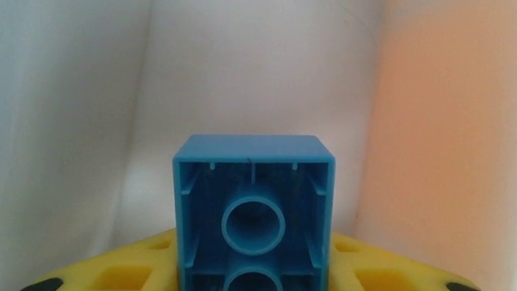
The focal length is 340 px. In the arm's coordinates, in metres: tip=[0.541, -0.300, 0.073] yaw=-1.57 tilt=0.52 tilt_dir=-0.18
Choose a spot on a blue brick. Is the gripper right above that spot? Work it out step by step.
Blue brick: at (254, 195)
Spot straight below the gripper: (254, 246)
Offset right in the image ~ -0.003 m
Offset up in the image ~ 0.017 m
Image right, in the arm's axes = (cos(yaw), sin(yaw)) = (cos(-1.57), sin(-1.57)) = (0.001, -1.000)
Image up, in the arm's axes = (-sin(yaw), cos(yaw)) = (1.000, 0.001)
Move = offset right * image right + offset up * image up = -0.003 * (0.001, -1.000) + 0.017 * (1.000, 0.001) = (0.017, 0.003) m
New position = tip + move = (0.541, -0.300) + (0.017, 0.003) = (0.558, -0.297) m
Length of the move = sqrt(0.017**2 + 0.003**2) = 0.017 m
Lined up (within 0.02 m)? 0.017 < 0.02, so yes
